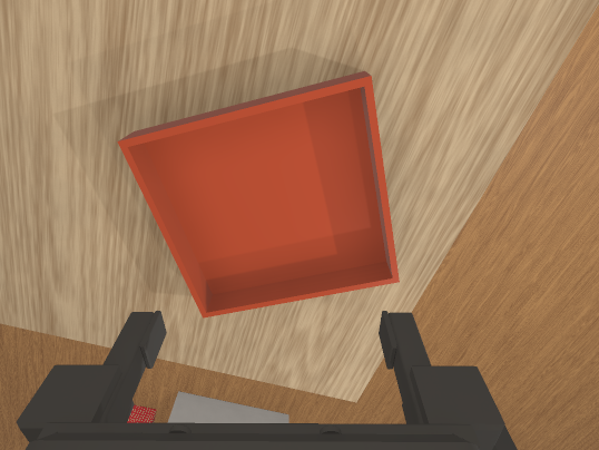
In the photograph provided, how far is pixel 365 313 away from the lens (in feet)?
1.256

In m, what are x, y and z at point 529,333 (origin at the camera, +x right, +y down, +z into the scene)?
(0.976, 0.461, 1.570)

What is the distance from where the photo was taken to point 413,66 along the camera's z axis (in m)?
0.274

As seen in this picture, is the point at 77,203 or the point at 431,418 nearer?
the point at 431,418

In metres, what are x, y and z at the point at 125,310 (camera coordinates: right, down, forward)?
(-0.182, 0.089, 0.384)

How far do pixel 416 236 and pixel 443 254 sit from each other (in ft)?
0.111

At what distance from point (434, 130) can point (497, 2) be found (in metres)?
0.089

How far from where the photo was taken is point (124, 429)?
8.7cm

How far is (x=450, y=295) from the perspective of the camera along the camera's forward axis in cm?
148.1

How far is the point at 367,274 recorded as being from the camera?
338 millimetres

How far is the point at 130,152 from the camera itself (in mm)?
276

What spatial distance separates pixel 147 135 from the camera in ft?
0.882

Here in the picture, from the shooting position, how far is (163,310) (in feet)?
1.258

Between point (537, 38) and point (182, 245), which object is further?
point (182, 245)

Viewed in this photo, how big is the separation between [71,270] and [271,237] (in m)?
0.201

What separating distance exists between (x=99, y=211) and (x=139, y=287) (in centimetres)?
8.7

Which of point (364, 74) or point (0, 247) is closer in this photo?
point (364, 74)
